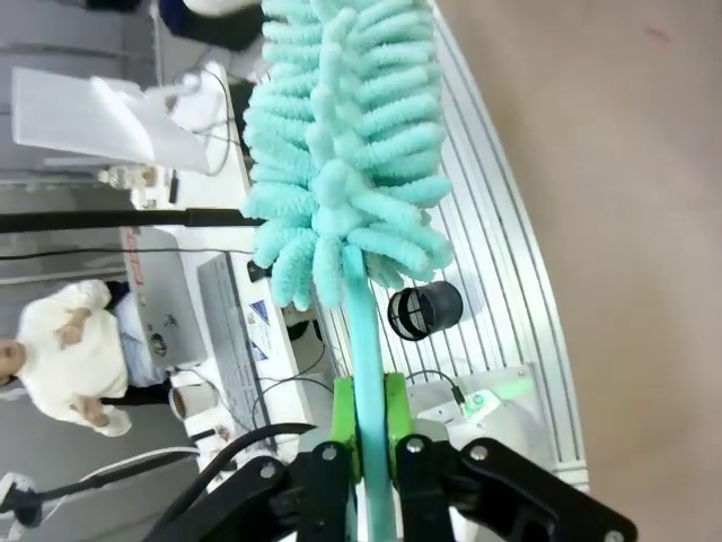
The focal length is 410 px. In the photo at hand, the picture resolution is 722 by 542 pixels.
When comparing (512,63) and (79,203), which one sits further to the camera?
(79,203)

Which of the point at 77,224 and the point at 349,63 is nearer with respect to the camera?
the point at 349,63

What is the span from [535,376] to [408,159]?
0.528m

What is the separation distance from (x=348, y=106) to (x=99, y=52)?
3.610 metres

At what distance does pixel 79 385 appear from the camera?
1237mm

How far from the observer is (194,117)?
85.5 cm

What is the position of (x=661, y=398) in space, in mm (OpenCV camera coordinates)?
(320, 127, 338)

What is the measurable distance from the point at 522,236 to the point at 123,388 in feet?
4.979

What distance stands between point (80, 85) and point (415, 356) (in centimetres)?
98.0

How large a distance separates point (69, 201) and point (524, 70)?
9.325 feet

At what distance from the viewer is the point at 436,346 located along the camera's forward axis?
0.670 m

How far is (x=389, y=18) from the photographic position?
13.4 cm

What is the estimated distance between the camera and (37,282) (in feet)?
7.313

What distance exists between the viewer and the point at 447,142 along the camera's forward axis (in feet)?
2.044

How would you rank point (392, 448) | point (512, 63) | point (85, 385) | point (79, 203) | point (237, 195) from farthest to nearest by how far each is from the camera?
point (79, 203)
point (85, 385)
point (237, 195)
point (512, 63)
point (392, 448)

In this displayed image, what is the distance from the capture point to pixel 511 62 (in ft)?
1.331

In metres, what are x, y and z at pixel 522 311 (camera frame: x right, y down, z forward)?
(0.238, 0.048, 0.568)

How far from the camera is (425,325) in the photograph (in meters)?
0.629

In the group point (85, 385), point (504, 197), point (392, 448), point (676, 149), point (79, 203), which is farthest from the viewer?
point (79, 203)

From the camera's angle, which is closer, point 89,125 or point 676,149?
point 676,149

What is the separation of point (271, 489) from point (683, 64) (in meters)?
0.488

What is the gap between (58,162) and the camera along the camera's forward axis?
6.782 ft

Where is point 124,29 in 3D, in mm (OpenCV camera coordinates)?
(-2005, -2102, 2565)
